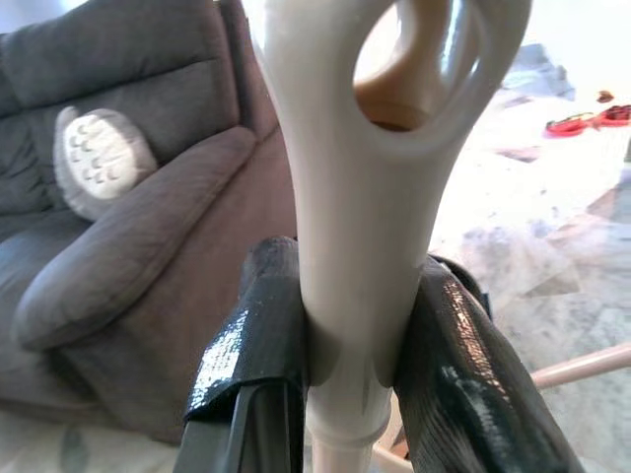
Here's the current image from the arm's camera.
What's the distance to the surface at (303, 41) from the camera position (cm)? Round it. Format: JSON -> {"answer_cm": 7}
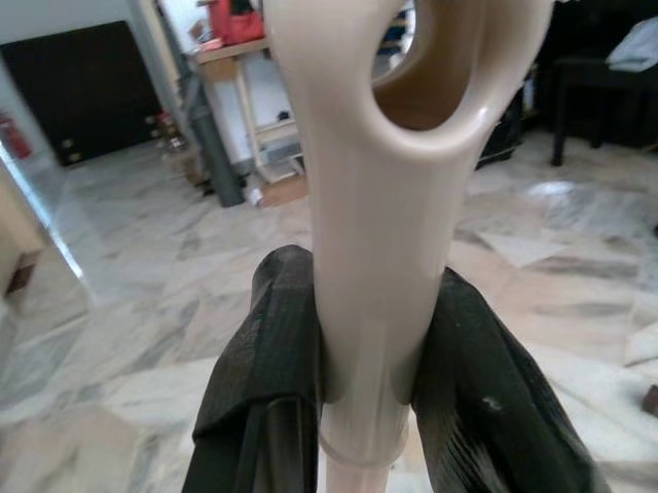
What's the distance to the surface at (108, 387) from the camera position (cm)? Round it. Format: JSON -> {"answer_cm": 108}
